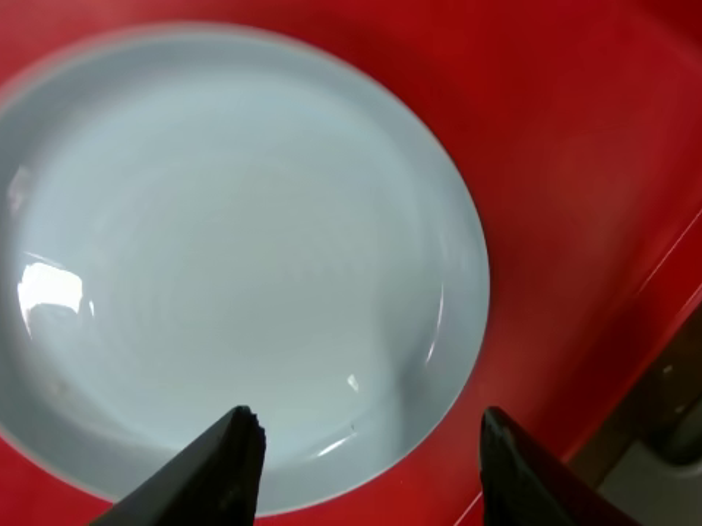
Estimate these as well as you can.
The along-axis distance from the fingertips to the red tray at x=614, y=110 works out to 11.1 centimeters.
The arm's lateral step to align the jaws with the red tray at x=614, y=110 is 9.1 centimeters to the right.
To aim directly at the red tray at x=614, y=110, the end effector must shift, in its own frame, up.
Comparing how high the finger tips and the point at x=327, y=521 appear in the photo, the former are higher.
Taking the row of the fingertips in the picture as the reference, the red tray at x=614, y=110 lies above it.
